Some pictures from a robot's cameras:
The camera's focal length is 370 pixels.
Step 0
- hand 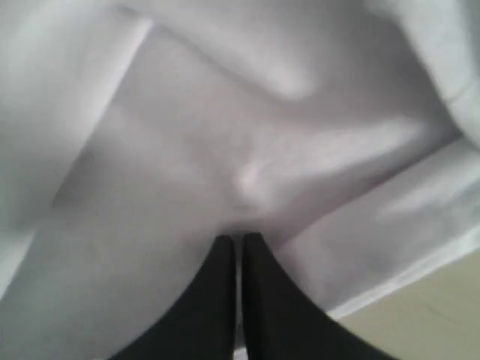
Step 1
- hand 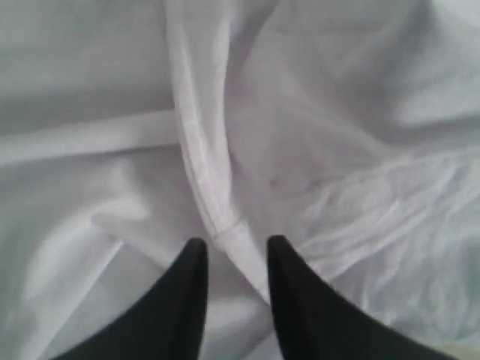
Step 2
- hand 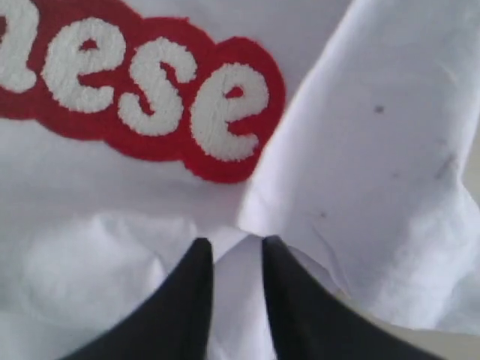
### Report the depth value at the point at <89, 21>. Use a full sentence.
The point at <89, 21> sits 0.175m from the camera.

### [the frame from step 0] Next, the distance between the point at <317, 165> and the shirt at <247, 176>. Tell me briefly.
Straight-line distance, the point at <317, 165> to the shirt at <247, 176>: 0.022m.

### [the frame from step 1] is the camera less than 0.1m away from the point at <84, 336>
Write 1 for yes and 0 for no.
0

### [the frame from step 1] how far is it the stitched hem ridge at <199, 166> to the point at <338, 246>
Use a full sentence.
The distance separating the stitched hem ridge at <199, 166> and the point at <338, 246> is roughly 0.093m.

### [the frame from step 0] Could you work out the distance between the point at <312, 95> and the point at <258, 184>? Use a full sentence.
The 3D distance between the point at <312, 95> and the point at <258, 184> comes to 0.032m.

